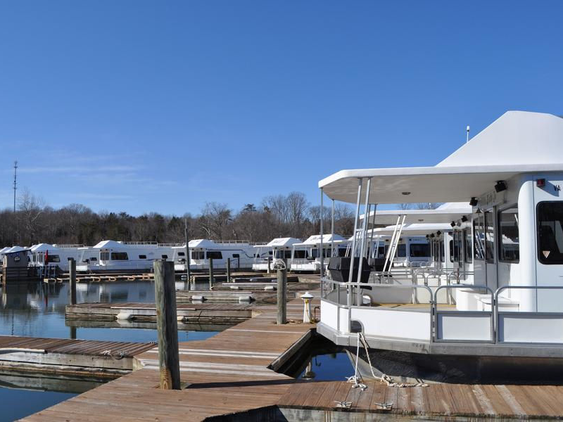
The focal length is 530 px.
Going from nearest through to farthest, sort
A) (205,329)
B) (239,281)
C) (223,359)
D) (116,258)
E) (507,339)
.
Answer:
(507,339), (223,359), (205,329), (239,281), (116,258)

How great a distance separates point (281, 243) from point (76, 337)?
33700mm

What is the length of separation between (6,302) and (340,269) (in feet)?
89.5

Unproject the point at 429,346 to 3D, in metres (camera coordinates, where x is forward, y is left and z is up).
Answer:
(7.65, -2.11, -1.93)

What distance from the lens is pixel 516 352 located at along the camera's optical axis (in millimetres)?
7420

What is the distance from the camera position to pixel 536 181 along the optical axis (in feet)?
26.4

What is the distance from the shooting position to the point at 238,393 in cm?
732

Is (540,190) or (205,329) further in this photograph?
(205,329)

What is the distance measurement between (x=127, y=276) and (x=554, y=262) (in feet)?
141

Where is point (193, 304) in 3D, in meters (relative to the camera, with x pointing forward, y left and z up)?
(19.90, 3.28, -3.52)

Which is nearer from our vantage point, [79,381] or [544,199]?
[544,199]

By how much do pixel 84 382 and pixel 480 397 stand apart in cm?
780

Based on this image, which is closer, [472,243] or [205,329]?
[472,243]

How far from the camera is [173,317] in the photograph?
7.58m

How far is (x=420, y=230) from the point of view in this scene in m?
21.1

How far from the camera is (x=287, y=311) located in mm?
16742

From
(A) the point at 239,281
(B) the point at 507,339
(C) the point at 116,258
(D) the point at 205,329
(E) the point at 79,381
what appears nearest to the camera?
(B) the point at 507,339

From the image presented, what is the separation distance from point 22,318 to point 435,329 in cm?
2134

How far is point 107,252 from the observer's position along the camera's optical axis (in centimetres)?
5313

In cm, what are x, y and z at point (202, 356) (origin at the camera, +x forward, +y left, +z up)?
(961, 143, -263)

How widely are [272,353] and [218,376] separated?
5.66 feet

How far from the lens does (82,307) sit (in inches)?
796

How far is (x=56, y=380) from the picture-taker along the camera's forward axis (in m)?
11.3
